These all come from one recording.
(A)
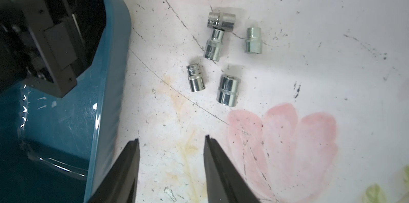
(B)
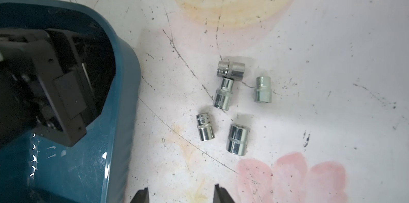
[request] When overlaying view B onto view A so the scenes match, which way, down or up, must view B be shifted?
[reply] up
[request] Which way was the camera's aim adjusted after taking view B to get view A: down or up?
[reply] down
